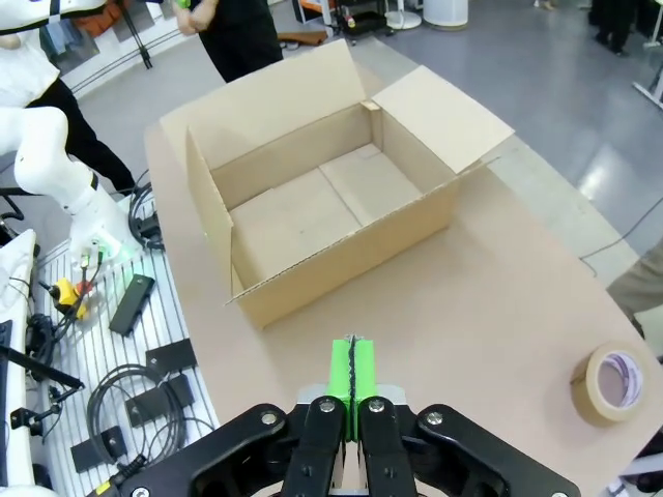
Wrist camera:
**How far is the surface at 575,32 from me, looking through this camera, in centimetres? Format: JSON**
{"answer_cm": 255.7}

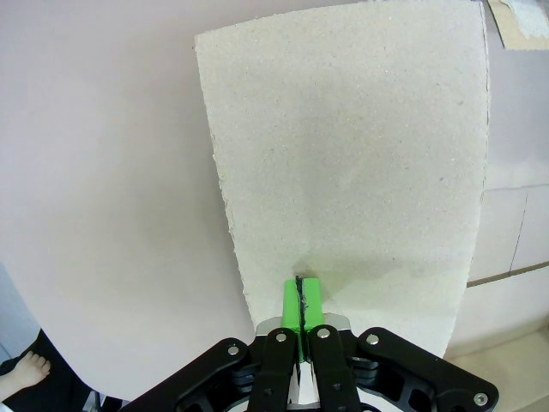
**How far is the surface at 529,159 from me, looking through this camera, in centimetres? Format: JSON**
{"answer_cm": 19.5}

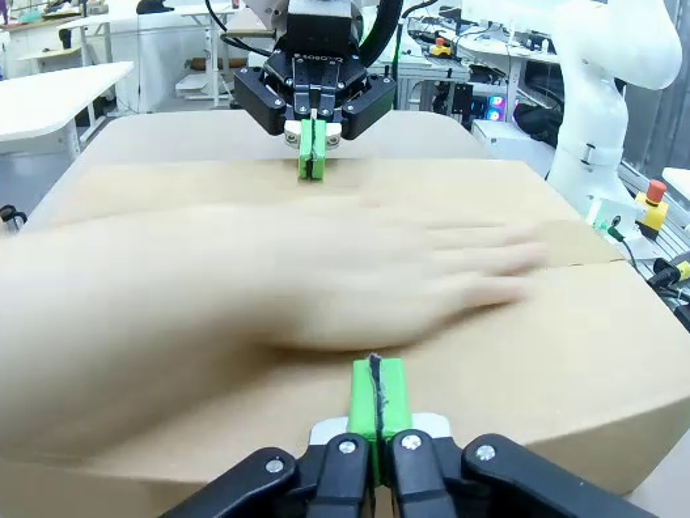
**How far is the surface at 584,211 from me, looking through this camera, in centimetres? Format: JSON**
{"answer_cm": 70.7}

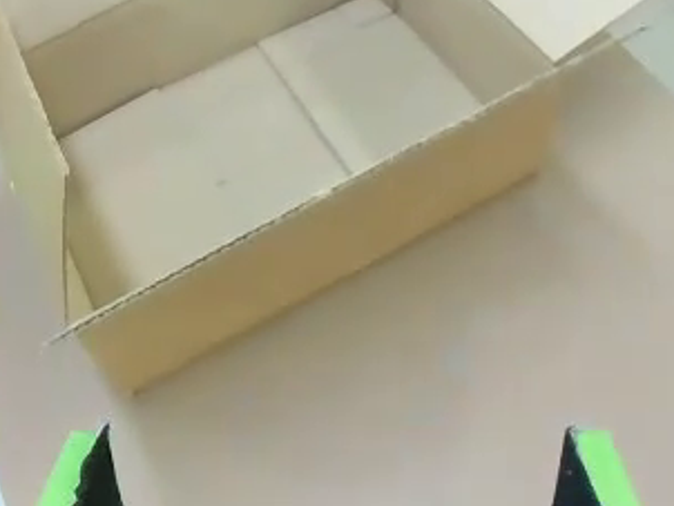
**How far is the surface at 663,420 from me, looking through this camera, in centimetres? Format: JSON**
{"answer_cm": 48.9}

